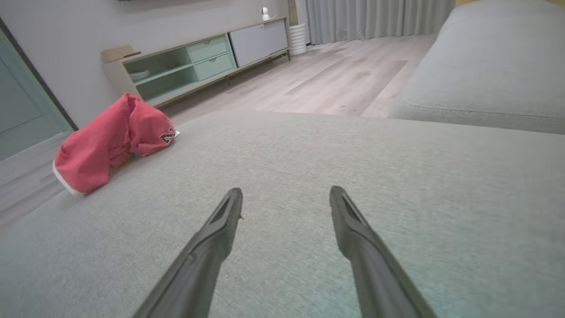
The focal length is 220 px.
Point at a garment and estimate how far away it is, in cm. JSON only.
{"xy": [130, 130], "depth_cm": 34.9}
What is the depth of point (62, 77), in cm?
147.6
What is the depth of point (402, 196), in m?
0.180
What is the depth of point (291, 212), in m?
0.192
